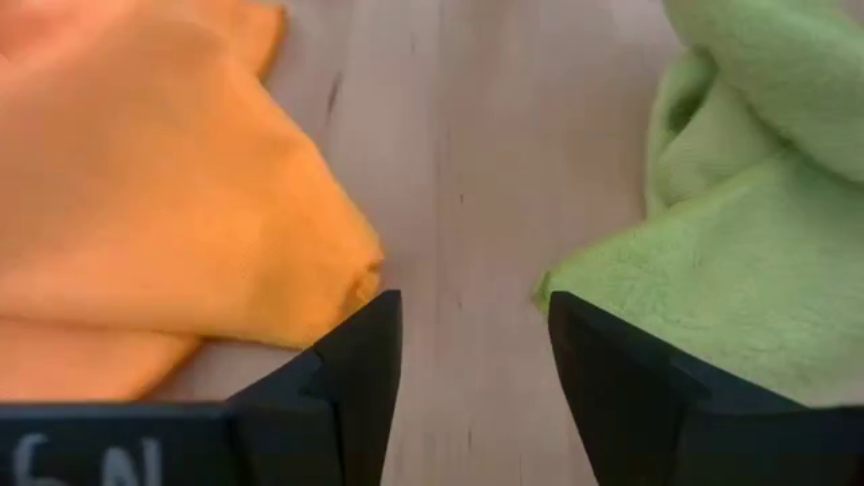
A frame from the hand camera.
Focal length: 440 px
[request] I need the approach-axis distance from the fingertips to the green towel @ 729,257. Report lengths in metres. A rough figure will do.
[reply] 0.06 m
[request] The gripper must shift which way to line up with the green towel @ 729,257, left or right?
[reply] right
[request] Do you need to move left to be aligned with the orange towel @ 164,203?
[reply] yes
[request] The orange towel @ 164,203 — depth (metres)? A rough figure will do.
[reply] 0.16 m
